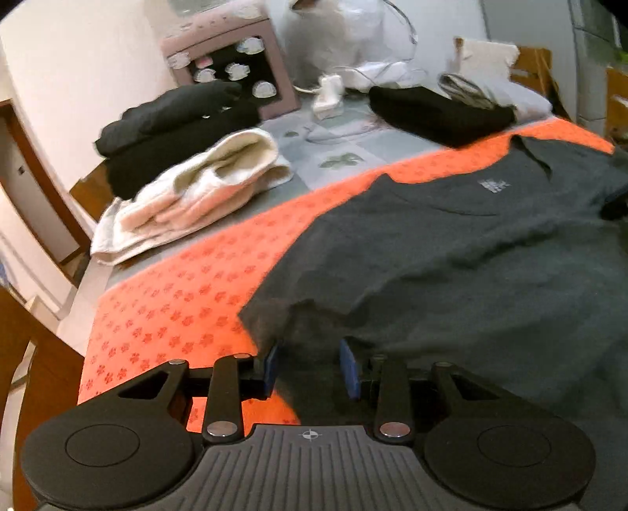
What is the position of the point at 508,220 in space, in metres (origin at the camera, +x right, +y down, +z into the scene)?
(0.166, -0.045, 0.203)

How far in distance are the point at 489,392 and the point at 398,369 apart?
0.03 m

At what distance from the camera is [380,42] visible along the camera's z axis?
20.84 inches

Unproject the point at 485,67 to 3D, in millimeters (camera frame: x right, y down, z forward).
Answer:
(664, -780, 757)

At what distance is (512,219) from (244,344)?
237 millimetres

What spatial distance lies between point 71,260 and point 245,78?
342.7 cm

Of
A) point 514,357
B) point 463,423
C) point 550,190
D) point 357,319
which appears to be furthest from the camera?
point 550,190

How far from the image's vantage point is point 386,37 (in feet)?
1.76

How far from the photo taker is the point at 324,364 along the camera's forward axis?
15.4 cm

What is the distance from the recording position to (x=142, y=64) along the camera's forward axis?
0.63 m

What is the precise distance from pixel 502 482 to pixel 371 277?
0.16 meters

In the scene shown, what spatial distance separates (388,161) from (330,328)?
26.4 cm

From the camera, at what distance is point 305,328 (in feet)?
0.56

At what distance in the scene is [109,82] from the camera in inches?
24.51

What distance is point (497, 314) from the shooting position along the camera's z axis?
0.14 metres

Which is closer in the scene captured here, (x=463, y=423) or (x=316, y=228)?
(x=463, y=423)

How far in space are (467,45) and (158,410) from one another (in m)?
1.32

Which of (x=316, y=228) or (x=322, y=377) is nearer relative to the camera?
(x=322, y=377)

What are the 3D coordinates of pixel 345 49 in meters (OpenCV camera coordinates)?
(0.085, -0.532, 0.547)

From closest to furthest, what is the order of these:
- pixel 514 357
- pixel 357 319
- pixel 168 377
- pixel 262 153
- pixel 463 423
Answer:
pixel 463 423 → pixel 168 377 → pixel 514 357 → pixel 357 319 → pixel 262 153

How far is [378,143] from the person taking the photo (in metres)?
0.40

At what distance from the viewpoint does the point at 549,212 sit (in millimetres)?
192

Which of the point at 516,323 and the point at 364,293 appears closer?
the point at 516,323
